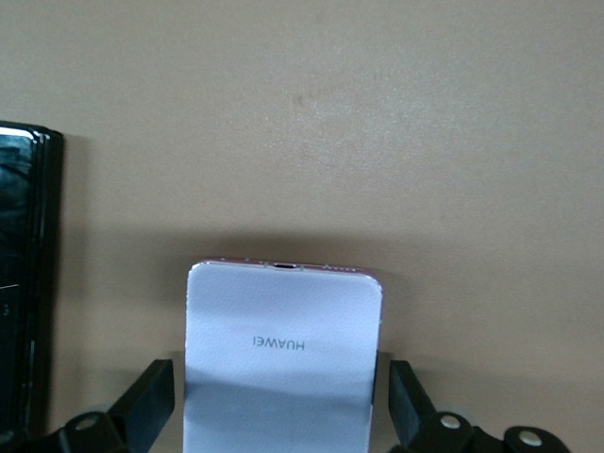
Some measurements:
sideways offset the pale lavender phone @ (284, 359) vs gripper
I'd say 0.003 meters right.
what correction lines the end effector up with the long slim black phone @ (24, 282)? horizontal and vertical
I'd say 0.099 meters left and 0.044 meters up.
up or down, tool frame, gripper line to the pale lavender phone @ (284, 359), how far
I'd say 0.016 meters up.
Please tell me the depth of the pale lavender phone @ (284, 359) as seen from the camera.
Its depth is about 0.139 meters.
